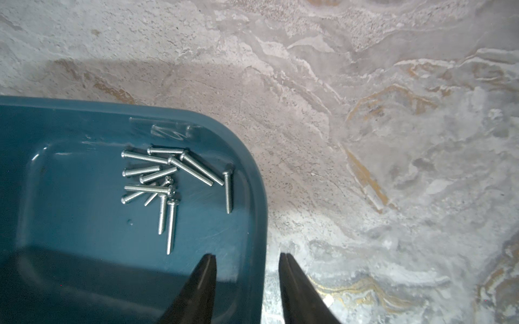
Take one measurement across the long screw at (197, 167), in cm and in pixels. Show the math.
Physical size ≈ 3.4 cm
Edge pixels: (181, 153), (213, 181)
Apparent size = √((213 - 181)² + (181 - 153)²) = 43 px
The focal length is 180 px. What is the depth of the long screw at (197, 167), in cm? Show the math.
Distance from the camera = focal length × physical size / apparent size = 180 × 3.4 / 43 = 14.2 cm
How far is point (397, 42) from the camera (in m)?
0.146
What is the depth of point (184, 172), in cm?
15.6
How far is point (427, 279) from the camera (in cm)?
13.6
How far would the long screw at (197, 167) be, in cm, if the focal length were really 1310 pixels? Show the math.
Distance from the camera = focal length × physical size / apparent size = 1310 × 3.4 / 43 = 103.6 cm
